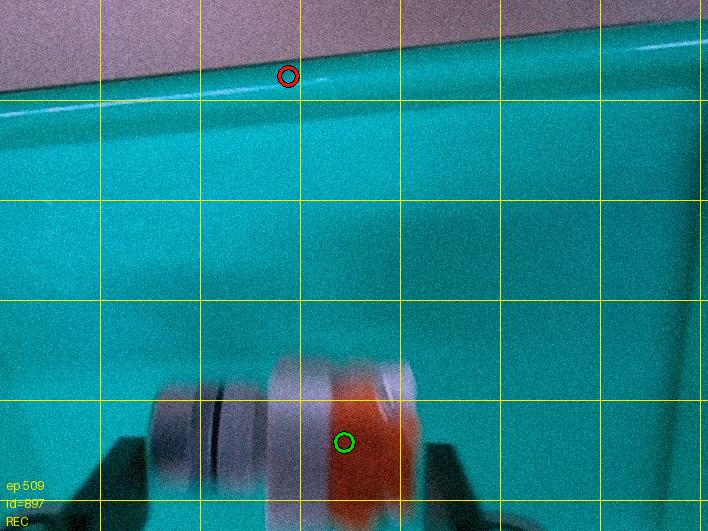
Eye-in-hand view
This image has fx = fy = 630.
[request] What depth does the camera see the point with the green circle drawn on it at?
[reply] 14.1 cm.
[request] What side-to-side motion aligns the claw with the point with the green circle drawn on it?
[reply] 1.5 cm to the right.
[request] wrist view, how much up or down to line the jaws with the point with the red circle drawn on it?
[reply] 11.2 cm up.
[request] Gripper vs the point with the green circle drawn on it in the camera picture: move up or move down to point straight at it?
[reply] Up.
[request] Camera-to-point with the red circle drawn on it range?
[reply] 18.4 cm.
